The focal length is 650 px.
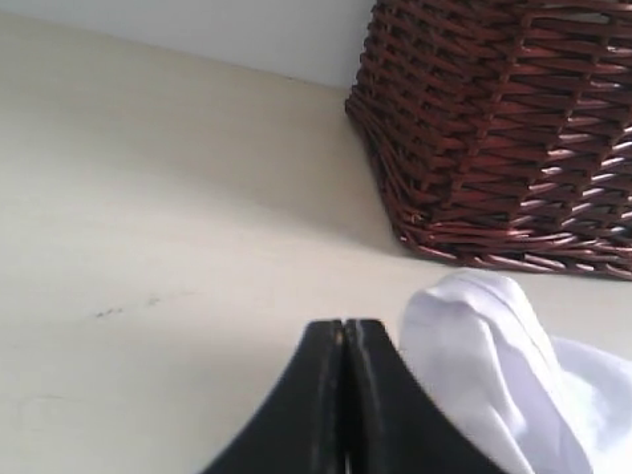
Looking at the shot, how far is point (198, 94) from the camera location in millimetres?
585

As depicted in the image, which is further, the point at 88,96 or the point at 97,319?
the point at 88,96

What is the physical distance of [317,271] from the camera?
0.432 m

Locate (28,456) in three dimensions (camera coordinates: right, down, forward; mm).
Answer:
(-121, 92, 288)

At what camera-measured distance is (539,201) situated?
443 millimetres

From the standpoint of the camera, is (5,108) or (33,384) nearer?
(33,384)

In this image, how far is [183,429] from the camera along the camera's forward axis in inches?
12.45

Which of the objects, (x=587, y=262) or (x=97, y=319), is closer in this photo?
(x=97, y=319)

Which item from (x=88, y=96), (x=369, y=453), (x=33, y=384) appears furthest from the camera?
(x=88, y=96)

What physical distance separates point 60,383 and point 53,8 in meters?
0.427

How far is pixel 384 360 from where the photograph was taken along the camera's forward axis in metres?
0.099

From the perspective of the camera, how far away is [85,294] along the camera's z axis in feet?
1.201

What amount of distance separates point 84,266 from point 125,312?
0.043 meters

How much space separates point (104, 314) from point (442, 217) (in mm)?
225

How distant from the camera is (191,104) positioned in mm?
569

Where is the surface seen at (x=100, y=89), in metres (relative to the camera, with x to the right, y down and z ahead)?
(-0.180, -0.123, 0.546)

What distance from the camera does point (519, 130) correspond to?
1.318 ft

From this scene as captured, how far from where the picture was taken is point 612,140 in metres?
0.412

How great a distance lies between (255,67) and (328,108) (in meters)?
0.093

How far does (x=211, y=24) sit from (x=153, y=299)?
1.156ft

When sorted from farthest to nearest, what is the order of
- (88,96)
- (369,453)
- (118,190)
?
(88,96) → (118,190) → (369,453)

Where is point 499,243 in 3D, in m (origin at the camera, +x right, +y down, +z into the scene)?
(0.131, 0.005, 0.464)

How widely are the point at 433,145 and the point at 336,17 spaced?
26.3 cm
